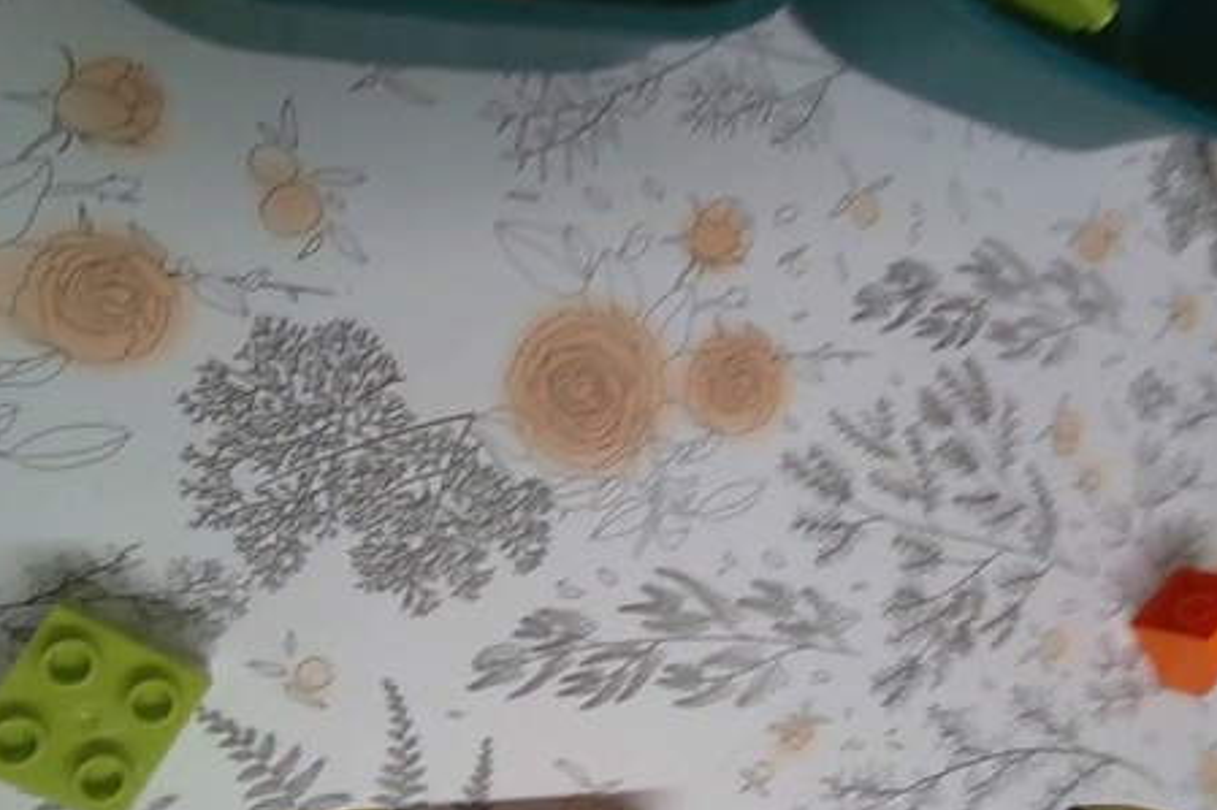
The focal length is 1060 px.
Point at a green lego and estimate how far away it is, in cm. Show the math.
Location: (79, 724)
Opposite edges: (34, 792), (131, 639)
Apparent span = sqrt((131 - 34)^2 + (792 - 639)^2) = 181 px
Real span ≈ 3.2 cm
Distance from the camera = focal length * real span / apparent span = 1060 * 3.2 / 181 = 18.7 cm
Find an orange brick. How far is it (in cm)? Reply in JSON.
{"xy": [1202, 619], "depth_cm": 33.3}
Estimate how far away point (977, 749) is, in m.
0.321
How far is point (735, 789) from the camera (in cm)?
28.3
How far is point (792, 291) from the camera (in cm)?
28.8
